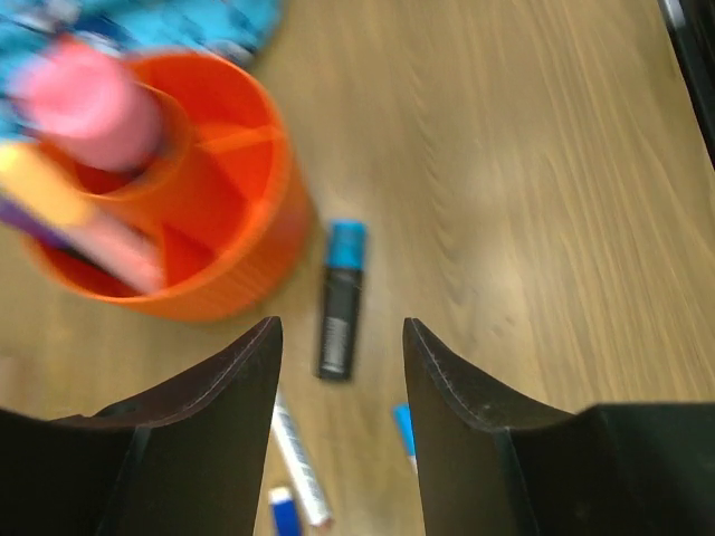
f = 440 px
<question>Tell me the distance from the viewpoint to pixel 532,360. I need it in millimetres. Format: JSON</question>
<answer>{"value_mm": 279}</answer>
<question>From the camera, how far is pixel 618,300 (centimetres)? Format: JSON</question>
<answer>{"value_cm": 28.4}</answer>
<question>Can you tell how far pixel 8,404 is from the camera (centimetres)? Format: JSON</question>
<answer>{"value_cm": 27.8}</answer>
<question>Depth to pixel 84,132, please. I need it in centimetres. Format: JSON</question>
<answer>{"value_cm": 17.6}</answer>
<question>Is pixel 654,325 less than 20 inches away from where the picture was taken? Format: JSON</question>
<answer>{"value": true}</answer>
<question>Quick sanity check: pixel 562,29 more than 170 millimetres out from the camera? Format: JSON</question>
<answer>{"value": true}</answer>
